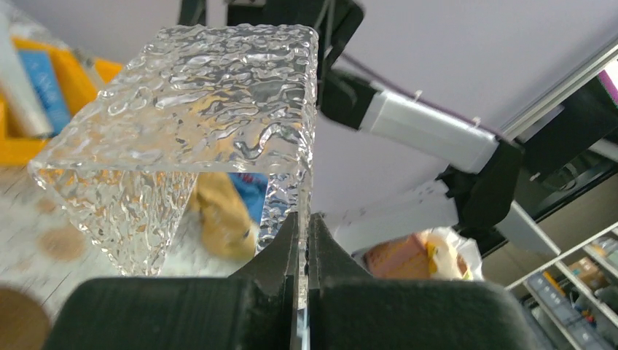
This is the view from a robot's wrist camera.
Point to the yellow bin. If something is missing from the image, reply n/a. <68, 73>
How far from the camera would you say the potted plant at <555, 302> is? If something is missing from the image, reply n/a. n/a
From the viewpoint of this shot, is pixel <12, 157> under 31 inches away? yes
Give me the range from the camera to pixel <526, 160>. 34.0 inches
